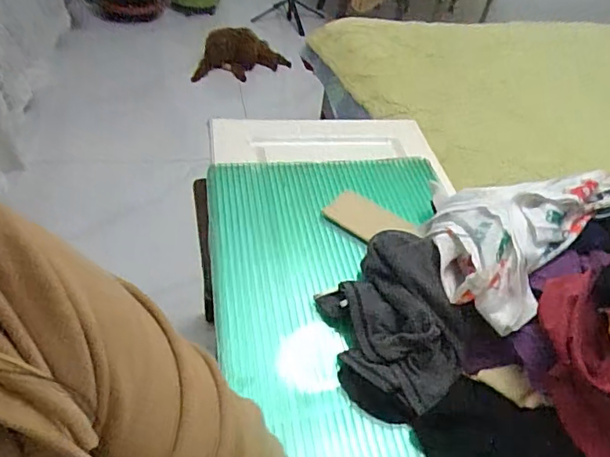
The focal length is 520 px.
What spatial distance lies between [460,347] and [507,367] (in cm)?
5.5

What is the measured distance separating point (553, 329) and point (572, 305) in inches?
1.36

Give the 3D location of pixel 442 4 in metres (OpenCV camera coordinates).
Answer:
(0.534, -0.875, 2.011)

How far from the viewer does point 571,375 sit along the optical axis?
544mm

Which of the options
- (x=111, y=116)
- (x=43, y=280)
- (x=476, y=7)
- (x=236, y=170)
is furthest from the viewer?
(x=476, y=7)

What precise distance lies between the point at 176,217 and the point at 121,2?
2.548ft

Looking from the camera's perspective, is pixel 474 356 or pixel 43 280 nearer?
pixel 43 280

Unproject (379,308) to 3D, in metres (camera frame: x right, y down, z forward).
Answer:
(0.095, 0.102, 0.656)

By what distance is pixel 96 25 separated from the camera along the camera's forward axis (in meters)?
1.76

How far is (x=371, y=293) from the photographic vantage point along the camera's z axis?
672mm

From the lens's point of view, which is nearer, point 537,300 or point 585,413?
point 585,413

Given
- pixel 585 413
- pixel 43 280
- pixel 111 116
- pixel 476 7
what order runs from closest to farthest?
pixel 43 280, pixel 585 413, pixel 111 116, pixel 476 7

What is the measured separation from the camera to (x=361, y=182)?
0.85 meters

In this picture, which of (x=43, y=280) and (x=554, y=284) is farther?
(x=554, y=284)

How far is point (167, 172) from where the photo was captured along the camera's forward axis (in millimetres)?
1854

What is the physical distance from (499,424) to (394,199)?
0.39 m

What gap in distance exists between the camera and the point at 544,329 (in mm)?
577

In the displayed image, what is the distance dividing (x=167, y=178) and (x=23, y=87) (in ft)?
2.10

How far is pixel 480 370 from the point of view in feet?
2.01

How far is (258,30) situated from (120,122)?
0.63 m

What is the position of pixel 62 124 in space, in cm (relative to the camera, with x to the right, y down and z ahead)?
(-87.7, -37.8, 186.3)

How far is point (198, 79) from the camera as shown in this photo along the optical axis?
1.77 m

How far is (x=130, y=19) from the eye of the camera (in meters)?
1.76
